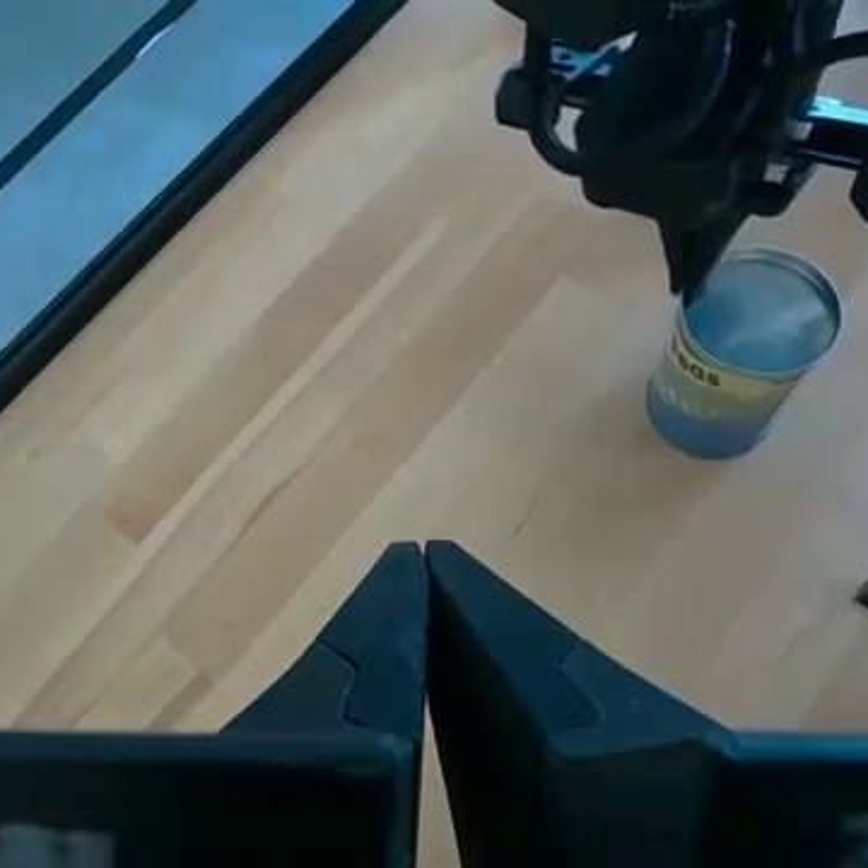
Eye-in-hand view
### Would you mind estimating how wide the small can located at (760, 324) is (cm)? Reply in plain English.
The small can located at (760, 324) is roughly 6.1 cm across.

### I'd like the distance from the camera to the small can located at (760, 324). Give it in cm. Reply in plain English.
Seen from the camera, the small can located at (760, 324) lies at a depth of 35.3 cm.

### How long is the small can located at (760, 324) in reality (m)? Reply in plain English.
The real-world length of the small can located at (760, 324) comes to approximately 0.112 m.

